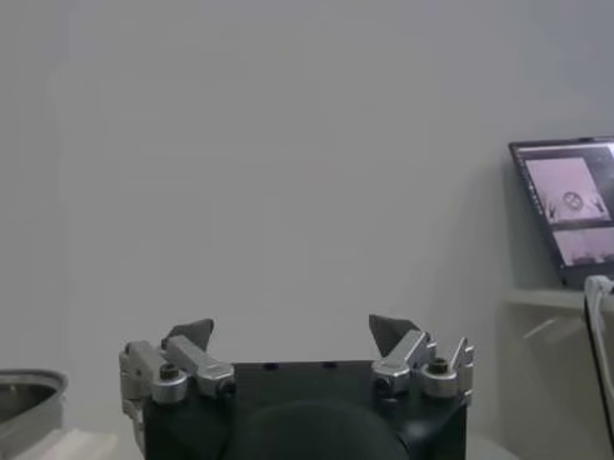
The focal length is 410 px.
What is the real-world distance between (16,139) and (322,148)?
0.45m

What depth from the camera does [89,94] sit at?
1.967ft

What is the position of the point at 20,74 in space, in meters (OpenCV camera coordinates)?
(-0.424, -0.230, 0.582)

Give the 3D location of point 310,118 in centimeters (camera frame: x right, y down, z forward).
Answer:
(0.5, -17.4, 64.6)

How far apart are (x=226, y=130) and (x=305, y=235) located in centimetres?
20.0

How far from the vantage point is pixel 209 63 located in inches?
24.63

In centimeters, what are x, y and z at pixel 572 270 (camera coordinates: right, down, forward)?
(38.4, 5.9, 61.7)

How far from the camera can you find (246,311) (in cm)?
61.5

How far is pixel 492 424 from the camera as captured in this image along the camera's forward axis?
0.66 m

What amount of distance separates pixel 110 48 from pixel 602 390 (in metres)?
0.79

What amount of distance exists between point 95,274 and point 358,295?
39.1 centimetres

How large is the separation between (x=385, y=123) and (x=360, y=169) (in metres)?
0.09

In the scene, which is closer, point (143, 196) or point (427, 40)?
point (143, 196)

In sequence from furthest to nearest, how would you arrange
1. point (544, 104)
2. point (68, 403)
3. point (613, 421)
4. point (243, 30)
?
point (544, 104), point (243, 30), point (68, 403), point (613, 421)

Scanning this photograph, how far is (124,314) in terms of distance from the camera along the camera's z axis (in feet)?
1.91

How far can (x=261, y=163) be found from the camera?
0.63 meters

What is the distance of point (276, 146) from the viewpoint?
63.5cm

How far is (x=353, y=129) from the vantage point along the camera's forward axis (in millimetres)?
657

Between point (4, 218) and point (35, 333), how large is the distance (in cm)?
17.0

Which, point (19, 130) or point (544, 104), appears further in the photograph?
point (544, 104)

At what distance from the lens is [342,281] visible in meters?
0.64

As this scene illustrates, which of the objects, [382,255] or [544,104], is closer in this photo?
[382,255]

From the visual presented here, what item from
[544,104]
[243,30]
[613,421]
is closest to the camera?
[613,421]
